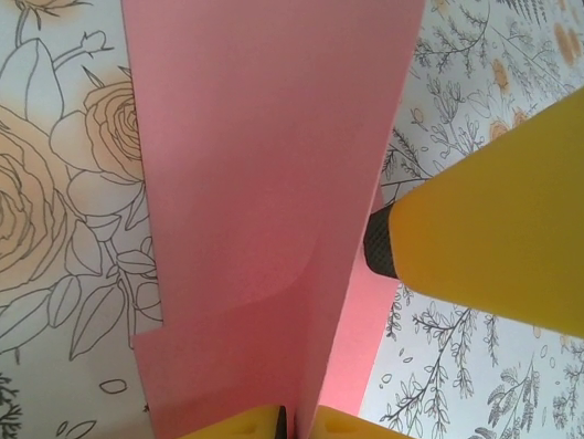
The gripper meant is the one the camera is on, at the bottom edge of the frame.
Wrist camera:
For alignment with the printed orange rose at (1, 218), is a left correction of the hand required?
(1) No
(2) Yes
(2)
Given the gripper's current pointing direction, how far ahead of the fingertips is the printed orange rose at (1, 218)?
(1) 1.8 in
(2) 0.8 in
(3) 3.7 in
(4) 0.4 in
(4)
